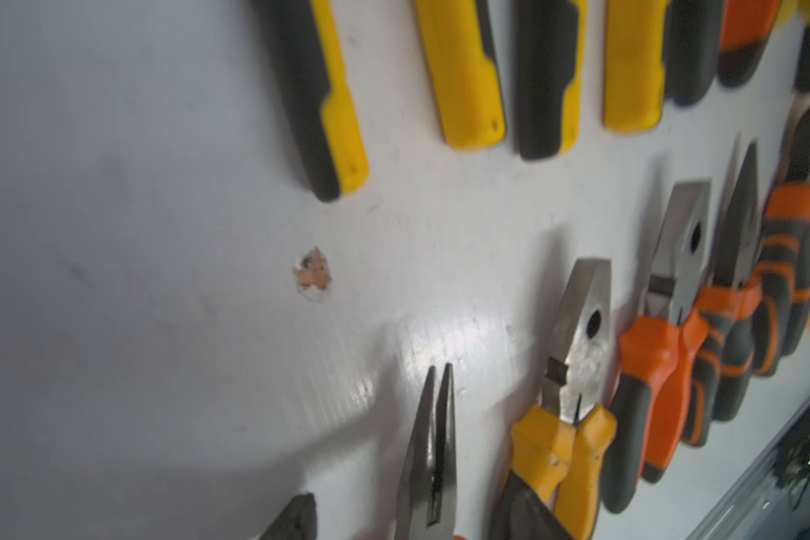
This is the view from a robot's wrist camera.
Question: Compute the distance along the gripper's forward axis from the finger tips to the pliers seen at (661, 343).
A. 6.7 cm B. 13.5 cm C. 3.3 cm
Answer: A

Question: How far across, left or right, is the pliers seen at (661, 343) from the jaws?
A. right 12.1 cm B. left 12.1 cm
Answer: A

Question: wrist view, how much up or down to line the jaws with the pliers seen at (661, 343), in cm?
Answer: up 0.9 cm

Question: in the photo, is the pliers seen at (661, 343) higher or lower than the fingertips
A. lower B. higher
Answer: B

